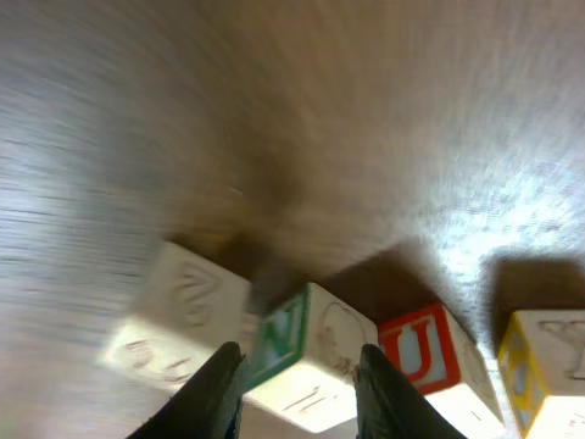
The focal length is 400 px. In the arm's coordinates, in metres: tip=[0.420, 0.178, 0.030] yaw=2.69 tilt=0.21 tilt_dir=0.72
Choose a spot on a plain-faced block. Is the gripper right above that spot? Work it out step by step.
Plain-faced block: at (185, 317)
Where the gripper would land: (307, 264)
Offset right in the picture ≈ -0.031 m
Offset up in the picture ≈ -0.002 m
Picture right, in the arm's axes = (cos(yaw), sin(yaw)) = (cos(2.69), sin(2.69)) = (-0.900, 0.436)
Picture up, in the arm's axes = (-sin(yaw), cos(yaw)) = (-0.436, -0.900)
Move = offset right × picture right + offset up × picture up = -0.031 × (-0.900, 0.436) + (-0.002) × (-0.436, -0.900) = (0.029, -0.012) m
Goal = tip + move = (0.420, 0.178) + (0.029, -0.012) = (0.449, 0.166) m
Distance to move = √(0.029² + (-0.012)²) = 0.031 m
Lined up (within 0.02 m)? 0.031 ≥ 0.02, so no
